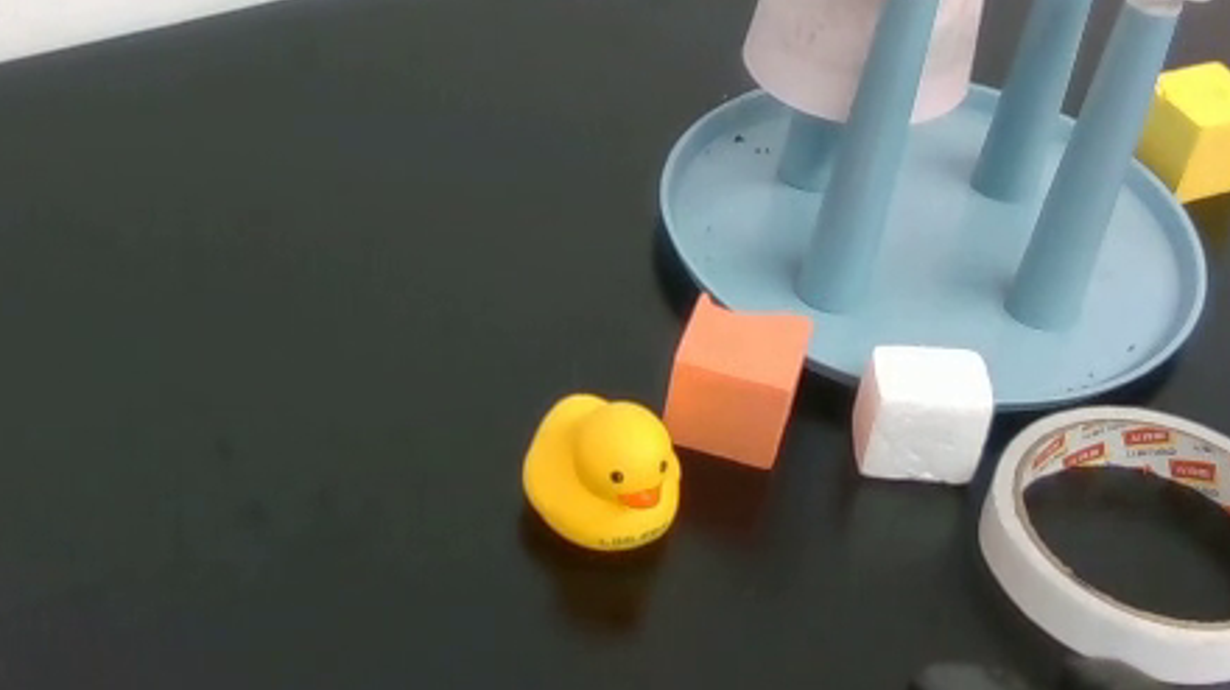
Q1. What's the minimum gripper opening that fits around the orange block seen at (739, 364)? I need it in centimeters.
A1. 3.6 centimeters

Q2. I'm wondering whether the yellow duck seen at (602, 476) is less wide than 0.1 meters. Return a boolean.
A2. True

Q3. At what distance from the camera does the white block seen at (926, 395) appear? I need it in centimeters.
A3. 51.3 centimeters

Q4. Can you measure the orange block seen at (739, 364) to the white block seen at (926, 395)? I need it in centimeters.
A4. 5.6 centimeters

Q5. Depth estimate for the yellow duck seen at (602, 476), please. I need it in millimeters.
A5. 486 millimeters

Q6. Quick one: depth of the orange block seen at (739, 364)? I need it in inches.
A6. 20.4 inches

